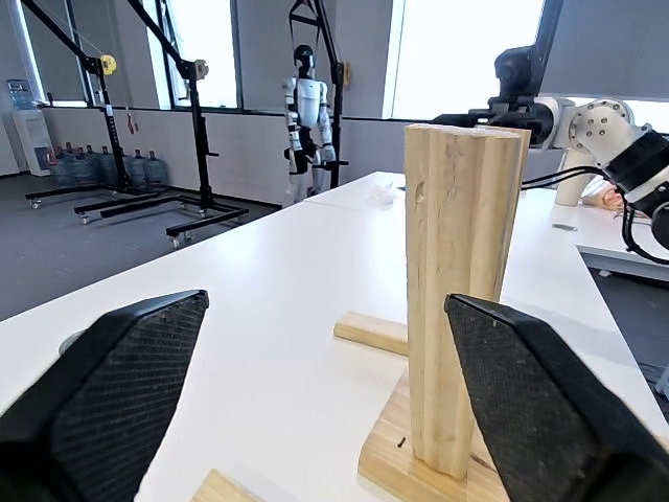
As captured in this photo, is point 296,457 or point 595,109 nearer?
point 296,457

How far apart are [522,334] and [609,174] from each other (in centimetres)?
42.2

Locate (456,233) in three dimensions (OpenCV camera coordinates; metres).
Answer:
(0.053, -0.018, 0.139)

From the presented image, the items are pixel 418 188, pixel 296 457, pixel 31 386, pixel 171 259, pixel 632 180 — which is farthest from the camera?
pixel 171 259

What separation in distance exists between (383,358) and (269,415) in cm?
13.3

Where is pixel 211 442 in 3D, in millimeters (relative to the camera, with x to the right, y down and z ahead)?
(-92, 127, 240)

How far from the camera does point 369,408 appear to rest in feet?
0.91

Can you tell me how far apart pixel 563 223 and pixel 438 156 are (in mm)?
897

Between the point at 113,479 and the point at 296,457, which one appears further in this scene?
the point at 296,457

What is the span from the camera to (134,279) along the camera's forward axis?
464 millimetres

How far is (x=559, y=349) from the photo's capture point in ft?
0.21

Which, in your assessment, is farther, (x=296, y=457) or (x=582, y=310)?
(x=582, y=310)

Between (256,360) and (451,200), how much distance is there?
261 mm

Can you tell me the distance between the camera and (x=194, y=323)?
8.9cm

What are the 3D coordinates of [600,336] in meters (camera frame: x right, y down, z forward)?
(0.333, 0.078, 0.397)

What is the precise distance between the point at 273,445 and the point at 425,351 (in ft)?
0.47

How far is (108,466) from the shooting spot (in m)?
0.06

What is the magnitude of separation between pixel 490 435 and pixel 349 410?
21.5cm

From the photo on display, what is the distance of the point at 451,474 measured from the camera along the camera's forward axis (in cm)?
20.5

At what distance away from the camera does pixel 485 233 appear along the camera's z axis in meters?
0.13

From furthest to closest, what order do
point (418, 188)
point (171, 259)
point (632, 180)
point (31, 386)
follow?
point (171, 259) > point (632, 180) > point (418, 188) > point (31, 386)

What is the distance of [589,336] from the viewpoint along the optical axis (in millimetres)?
395

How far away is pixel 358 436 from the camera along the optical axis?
250mm
